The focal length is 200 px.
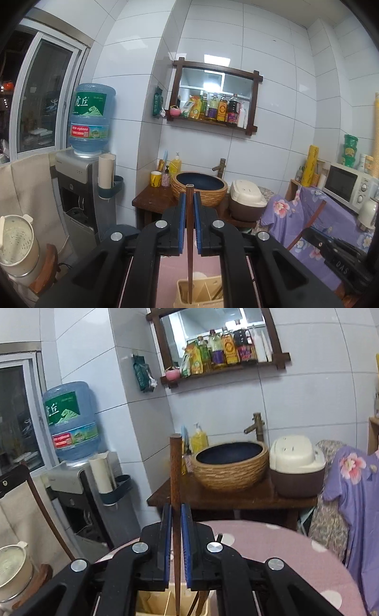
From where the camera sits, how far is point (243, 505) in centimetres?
77.7

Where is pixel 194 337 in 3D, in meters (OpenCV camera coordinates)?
(0.043, -0.755, 1.029)

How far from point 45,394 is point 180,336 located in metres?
0.85

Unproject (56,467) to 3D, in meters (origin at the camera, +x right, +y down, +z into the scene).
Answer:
(-0.740, 0.034, 0.927)

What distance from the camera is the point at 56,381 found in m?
0.96

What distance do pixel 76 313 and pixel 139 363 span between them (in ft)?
1.82

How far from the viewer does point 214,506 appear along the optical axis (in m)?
0.83

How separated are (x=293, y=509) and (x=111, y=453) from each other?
3.023 ft

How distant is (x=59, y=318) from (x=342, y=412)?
73.62 inches

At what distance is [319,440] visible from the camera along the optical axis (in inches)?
38.75

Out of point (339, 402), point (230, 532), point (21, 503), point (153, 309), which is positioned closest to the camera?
point (230, 532)

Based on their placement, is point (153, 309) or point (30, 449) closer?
point (30, 449)

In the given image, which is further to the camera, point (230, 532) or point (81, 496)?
point (81, 496)

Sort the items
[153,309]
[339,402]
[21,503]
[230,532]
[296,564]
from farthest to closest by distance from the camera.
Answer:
1. [153,309]
2. [339,402]
3. [21,503]
4. [230,532]
5. [296,564]

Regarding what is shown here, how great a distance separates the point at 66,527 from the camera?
3.241ft

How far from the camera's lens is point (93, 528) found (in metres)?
0.92

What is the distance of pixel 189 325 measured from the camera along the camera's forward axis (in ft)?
3.30

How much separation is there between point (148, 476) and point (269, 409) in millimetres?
766

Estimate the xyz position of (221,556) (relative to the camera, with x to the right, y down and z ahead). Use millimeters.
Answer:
(13, 37, 72)

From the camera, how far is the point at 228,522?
2.206 feet

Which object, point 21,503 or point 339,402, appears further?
point 339,402

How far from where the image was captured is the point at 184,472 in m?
1.20

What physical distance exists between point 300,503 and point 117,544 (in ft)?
3.02
